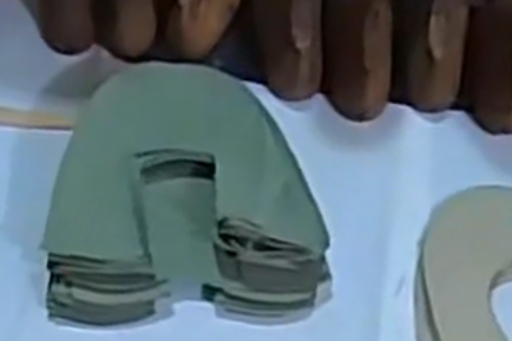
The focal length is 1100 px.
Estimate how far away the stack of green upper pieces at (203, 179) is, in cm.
70.9
